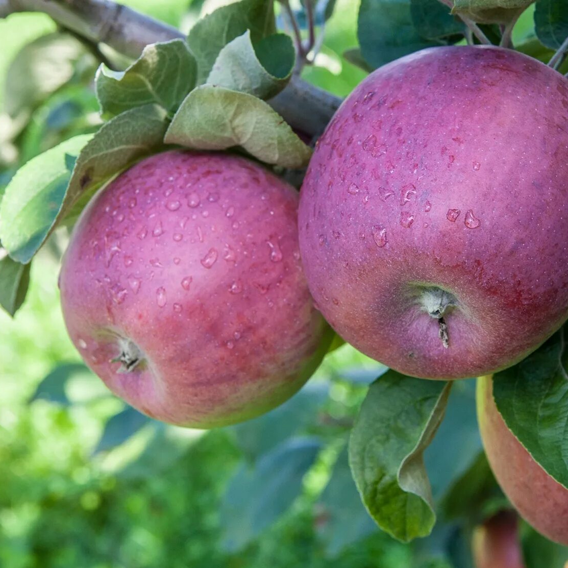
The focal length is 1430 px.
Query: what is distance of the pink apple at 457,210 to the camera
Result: 12.8 in
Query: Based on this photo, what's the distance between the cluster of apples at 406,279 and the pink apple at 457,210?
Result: 0.9 in
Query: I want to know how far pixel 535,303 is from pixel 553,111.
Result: 1.8 in
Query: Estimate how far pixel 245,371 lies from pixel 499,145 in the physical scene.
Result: 3.7 in
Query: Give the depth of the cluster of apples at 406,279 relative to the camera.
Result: 13.3 in
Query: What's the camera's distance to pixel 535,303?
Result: 13.2 in
